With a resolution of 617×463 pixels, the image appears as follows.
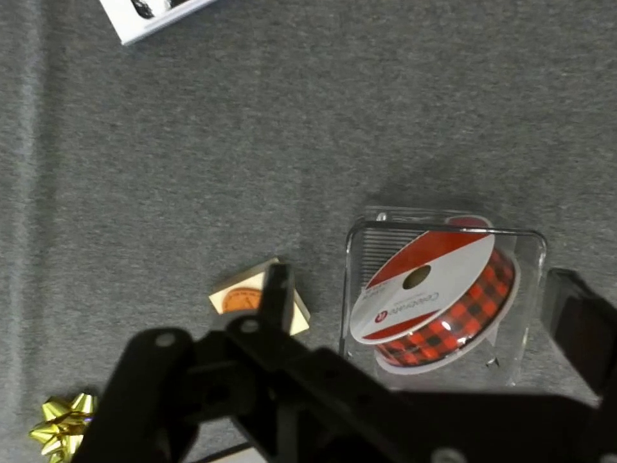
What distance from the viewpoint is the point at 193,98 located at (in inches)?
11.50

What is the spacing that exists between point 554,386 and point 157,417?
349mm

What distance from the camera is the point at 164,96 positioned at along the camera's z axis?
29.3 cm

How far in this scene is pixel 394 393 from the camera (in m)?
0.088

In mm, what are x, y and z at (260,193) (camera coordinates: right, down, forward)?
(-31, -25, 311)

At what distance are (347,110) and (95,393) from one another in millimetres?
294

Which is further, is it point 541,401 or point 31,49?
point 31,49

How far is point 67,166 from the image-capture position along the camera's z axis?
31.4 centimetres

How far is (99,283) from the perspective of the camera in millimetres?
344

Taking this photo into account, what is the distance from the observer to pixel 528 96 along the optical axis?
0.278m

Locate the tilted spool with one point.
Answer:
(433, 301)

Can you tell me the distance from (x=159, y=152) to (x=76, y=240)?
3.52 inches

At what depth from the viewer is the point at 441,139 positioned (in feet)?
0.952

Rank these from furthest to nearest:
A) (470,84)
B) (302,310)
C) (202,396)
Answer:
(302,310)
(470,84)
(202,396)

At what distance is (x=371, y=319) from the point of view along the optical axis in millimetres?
261

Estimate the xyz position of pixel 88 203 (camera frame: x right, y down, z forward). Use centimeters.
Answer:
(-14.5, -1.9, 32.2)

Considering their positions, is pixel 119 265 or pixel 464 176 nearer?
pixel 464 176

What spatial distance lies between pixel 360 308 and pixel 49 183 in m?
0.217
